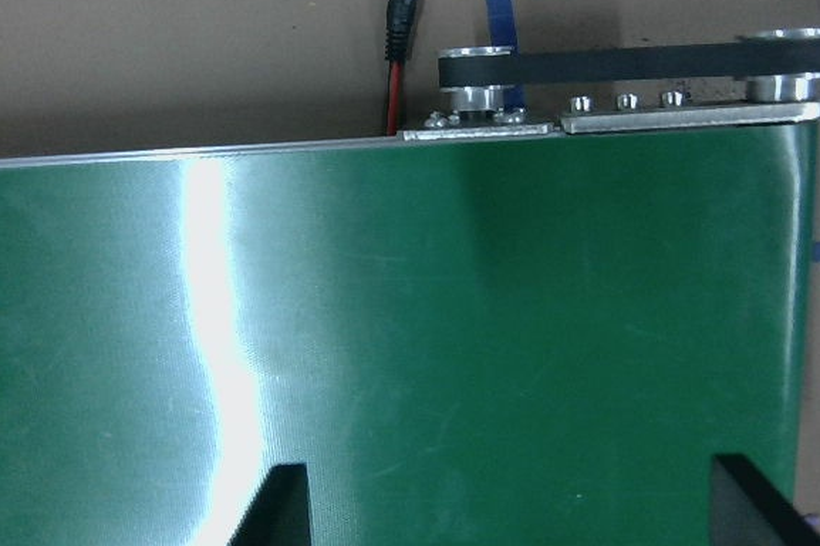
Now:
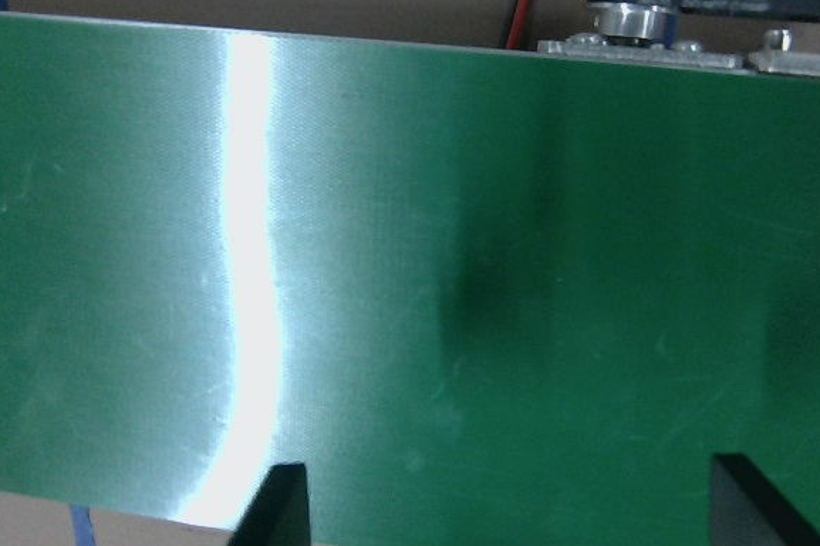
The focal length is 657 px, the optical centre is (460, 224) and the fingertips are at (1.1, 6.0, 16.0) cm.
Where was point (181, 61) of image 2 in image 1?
[139, 188]
